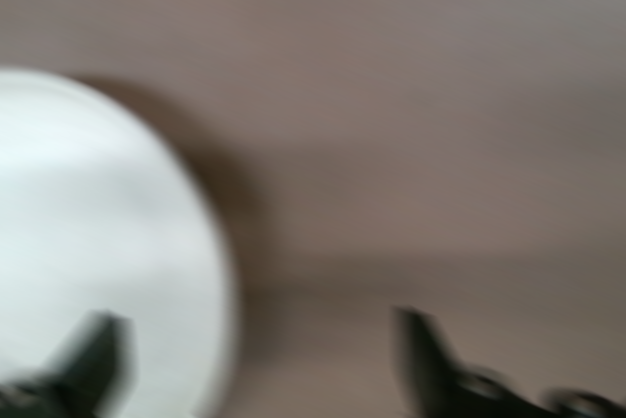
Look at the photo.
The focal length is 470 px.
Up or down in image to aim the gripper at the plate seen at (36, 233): up
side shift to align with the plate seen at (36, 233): left: 115 mm
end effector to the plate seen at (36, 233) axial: 67 mm
